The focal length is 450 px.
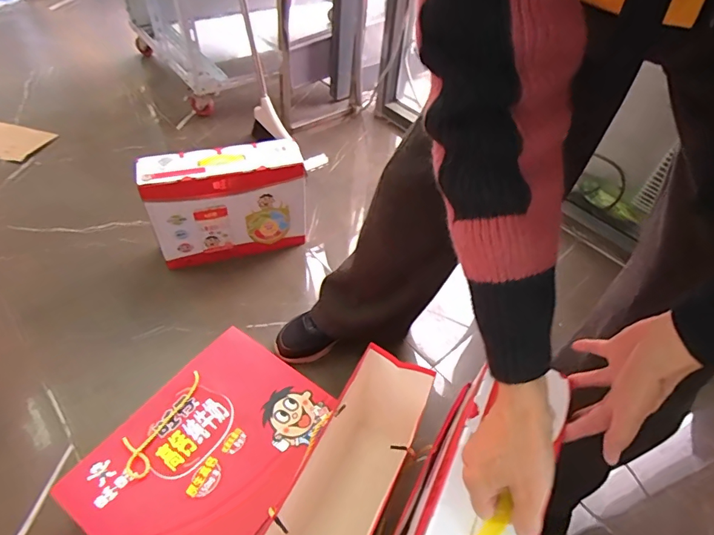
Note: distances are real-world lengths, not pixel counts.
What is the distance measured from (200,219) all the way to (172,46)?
3.246 ft

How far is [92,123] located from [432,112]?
176.9 cm

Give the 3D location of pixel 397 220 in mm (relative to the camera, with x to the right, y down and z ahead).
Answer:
(58, -67, 635)

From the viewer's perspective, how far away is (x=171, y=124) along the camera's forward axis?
55.16 inches

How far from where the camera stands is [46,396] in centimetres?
80.0

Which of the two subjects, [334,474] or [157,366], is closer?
[334,474]

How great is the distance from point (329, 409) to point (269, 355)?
5.65 inches

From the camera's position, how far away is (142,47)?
167.8cm

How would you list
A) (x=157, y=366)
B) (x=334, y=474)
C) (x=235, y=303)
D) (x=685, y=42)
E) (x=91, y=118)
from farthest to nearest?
(x=91, y=118), (x=235, y=303), (x=157, y=366), (x=334, y=474), (x=685, y=42)

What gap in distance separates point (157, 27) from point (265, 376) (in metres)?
1.29

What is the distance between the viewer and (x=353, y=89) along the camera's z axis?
4.896ft

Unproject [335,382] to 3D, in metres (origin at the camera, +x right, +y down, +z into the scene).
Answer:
(-0.041, 0.225, 0.877)

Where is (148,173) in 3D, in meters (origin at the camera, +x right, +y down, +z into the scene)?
(-0.406, -0.182, 0.871)

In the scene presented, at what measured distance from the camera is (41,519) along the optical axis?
0.67 meters

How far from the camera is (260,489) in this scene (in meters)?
0.65

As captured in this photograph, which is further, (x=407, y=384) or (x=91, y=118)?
(x=91, y=118)

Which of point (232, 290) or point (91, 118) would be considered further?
point (91, 118)

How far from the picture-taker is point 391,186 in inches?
23.17

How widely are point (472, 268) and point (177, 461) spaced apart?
1.852 feet

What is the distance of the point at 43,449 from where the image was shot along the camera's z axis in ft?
2.49

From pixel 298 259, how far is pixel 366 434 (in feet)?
1.53

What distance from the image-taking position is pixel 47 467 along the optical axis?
748mm

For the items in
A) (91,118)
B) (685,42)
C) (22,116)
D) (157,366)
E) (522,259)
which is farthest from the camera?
(91,118)
